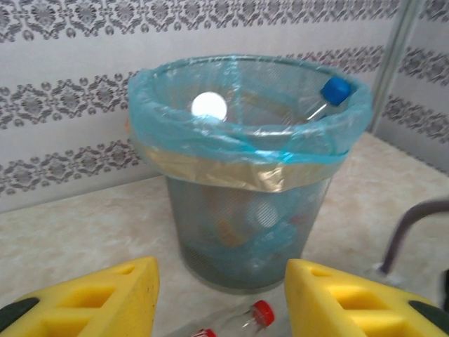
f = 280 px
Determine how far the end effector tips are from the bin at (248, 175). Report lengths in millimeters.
148 mm
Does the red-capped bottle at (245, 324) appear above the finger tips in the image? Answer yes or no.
no
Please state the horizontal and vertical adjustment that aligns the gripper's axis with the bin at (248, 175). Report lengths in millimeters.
right by 23 mm, then down by 36 mm
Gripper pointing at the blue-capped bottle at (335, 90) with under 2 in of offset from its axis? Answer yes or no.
no
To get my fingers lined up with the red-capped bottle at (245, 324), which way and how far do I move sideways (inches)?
right by 1.2 in
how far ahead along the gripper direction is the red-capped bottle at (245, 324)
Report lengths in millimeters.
148 mm
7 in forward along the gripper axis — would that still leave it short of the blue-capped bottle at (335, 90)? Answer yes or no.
yes
